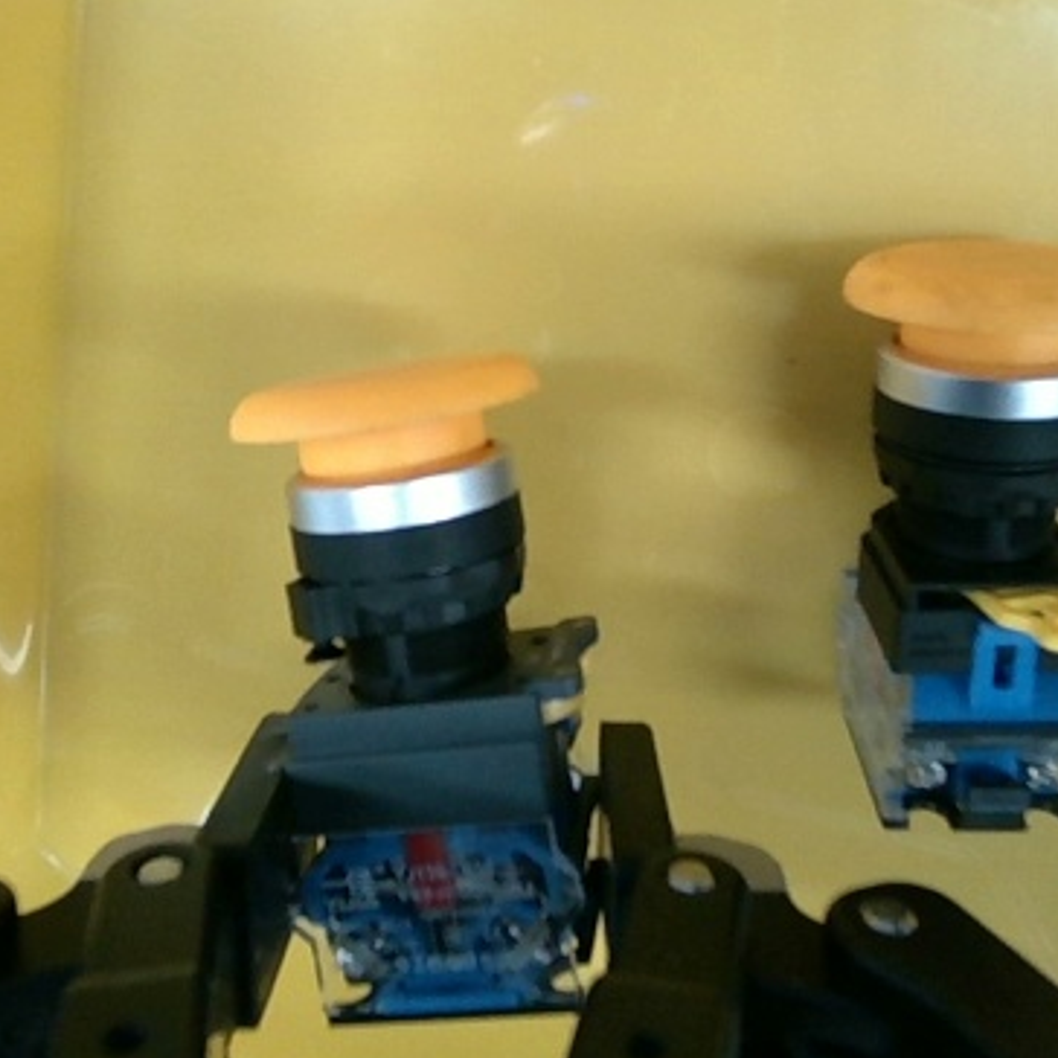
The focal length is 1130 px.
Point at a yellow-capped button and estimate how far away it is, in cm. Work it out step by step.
Position in the image: (408, 420)
Edge pixels: (378, 371), (395, 478)
Apparent span = sqrt((395 - 378)^2 + (478 - 371)^2) = 108 px
Actual span ≈ 1.3 cm
Distance from the camera = focal length * actual span / apparent span = 1130 * 1.3 / 108 = 13.6 cm
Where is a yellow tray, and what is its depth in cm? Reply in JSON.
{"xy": [274, 21], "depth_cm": 16.6}
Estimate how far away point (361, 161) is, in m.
0.170
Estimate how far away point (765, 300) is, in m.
0.172
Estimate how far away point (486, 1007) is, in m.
0.131
